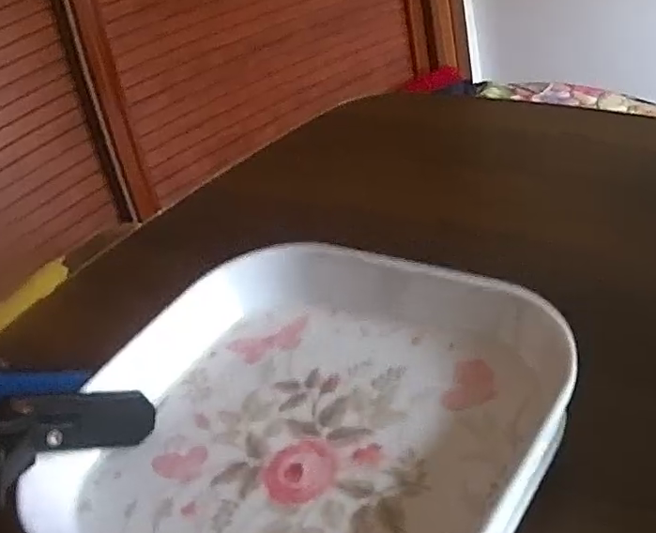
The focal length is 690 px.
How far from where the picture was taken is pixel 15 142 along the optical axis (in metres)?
0.84

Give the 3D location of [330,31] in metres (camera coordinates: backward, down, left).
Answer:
(-1.198, -0.424, 0.007)

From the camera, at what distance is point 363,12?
124.9 centimetres

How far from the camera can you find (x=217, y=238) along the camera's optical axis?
1.376 feet

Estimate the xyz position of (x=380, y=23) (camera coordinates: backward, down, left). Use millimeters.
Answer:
(-1287, -474, -86)

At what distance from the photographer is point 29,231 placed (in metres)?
0.88

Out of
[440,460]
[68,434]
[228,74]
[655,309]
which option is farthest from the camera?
[228,74]

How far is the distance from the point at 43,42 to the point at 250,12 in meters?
0.35

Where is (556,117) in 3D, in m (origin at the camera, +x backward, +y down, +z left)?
(-0.460, -0.109, -0.155)

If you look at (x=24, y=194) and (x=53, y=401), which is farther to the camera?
(x=24, y=194)

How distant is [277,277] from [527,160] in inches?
9.47

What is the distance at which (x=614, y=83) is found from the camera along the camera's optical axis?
2094 millimetres

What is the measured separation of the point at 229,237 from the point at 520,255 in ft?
0.58

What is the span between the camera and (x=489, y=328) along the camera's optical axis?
183 millimetres

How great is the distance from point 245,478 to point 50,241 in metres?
0.83

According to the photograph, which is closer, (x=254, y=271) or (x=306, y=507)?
(x=306, y=507)

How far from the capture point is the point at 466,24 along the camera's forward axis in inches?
91.25

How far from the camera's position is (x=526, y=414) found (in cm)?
16.0

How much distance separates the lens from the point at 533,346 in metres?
0.17

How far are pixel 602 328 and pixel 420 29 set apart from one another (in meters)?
1.21

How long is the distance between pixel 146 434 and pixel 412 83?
127.8 cm

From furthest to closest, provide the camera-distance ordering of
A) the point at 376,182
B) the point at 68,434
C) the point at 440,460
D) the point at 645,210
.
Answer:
the point at 376,182, the point at 645,210, the point at 68,434, the point at 440,460
